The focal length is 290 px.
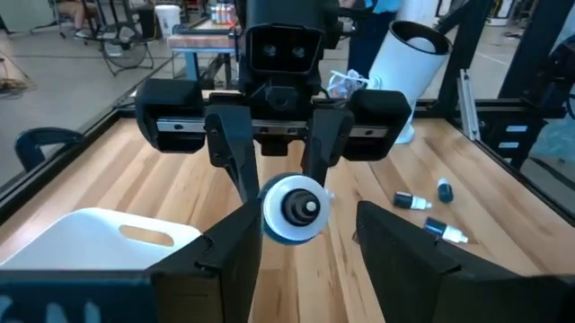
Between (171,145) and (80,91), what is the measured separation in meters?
3.917

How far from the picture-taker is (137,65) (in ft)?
13.531

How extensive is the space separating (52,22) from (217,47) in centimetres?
516.6

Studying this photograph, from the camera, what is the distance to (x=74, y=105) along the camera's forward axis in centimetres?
297.9

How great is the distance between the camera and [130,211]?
386 mm

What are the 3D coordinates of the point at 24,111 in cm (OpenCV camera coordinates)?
(-260.9, -52.0, 283.5)

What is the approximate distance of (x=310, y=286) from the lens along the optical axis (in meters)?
0.296

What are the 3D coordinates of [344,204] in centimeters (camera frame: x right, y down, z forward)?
(7.7, 5.5, 40.6)

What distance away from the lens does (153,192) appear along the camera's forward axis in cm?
42.2

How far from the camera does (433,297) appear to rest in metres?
0.063

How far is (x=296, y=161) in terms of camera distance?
497 mm

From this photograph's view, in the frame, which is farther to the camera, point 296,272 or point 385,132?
point 296,272

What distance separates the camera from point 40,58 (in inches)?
165.69

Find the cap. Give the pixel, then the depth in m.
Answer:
[297, 208], 0.119 m

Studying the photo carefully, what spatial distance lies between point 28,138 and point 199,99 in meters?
0.462

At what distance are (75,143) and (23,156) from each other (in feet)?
0.251

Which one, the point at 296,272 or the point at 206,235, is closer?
the point at 206,235

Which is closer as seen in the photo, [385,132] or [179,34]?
[385,132]
